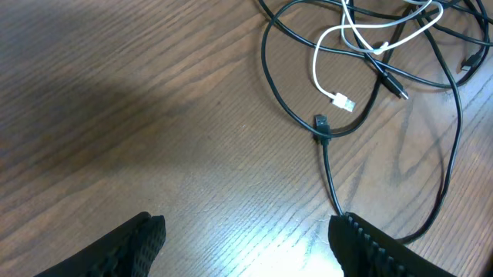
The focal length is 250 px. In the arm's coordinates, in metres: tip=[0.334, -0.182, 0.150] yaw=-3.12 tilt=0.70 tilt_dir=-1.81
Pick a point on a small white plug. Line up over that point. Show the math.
Small white plug: at (341, 101)
Spot straight below the gripper: (213, 206)
Offset right in the picture ≈ 0.147 m
Offset up in the picture ≈ 0.121 m
Picture right, in the arm's axes = (cos(yaw), sin(yaw)) = (cos(-3.12), sin(-3.12)) = (-1.000, -0.022)
Picture up, in the arm's axes = (-sin(yaw), cos(yaw)) = (0.022, -1.000)
Move = offset right * picture right + offset up * picture up = 0.147 * (-1.000, -0.022) + 0.121 * (0.022, -1.000) = (-0.144, -0.124) m
New position = tip + move = (0.334, -0.182) + (-0.144, -0.124) = (0.190, -0.306) m
Length of the move = sqrt((-0.144)^2 + (-0.124)^2) = 0.190 m
Lined up before moving (within 0.02 m)? 0.190 >= 0.02, so no
